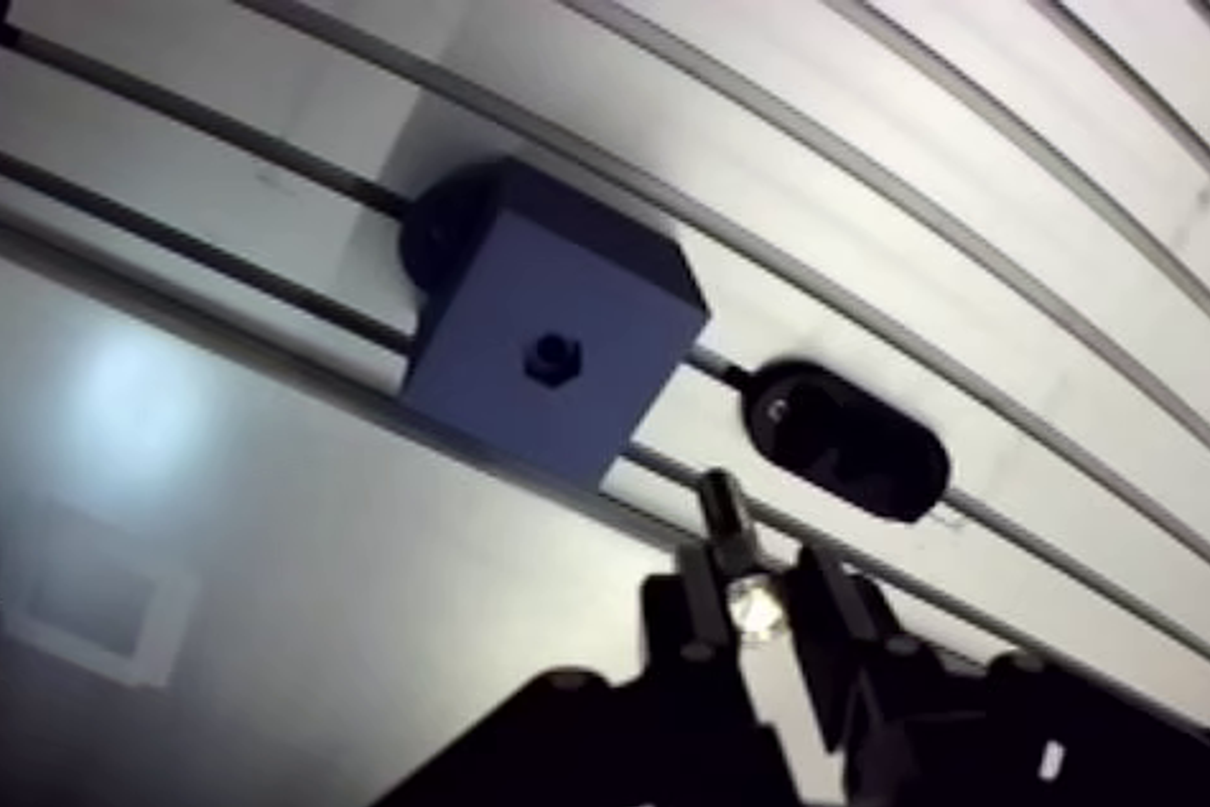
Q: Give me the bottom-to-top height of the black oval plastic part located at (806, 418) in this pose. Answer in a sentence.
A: The black oval plastic part located at (806, 418) rises 2.8 centimeters from the work surface.
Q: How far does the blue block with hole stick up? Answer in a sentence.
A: The blue block with hole rises 6.8 centimeters from the work surface.
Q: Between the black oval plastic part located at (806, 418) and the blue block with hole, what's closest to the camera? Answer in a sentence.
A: The black oval plastic part located at (806, 418) and the blue block with hole differ in depth, and the closer of them is the blue block with hole.
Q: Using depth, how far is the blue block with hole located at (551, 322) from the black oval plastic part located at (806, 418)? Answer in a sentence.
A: Taking depth into account, the blue block with hole located at (551, 322) and the black oval plastic part located at (806, 418) are 13.9 centimeters apart.
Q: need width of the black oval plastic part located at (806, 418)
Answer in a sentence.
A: Width-wise, the black oval plastic part located at (806, 418) comes in at 4.3 centimeters.
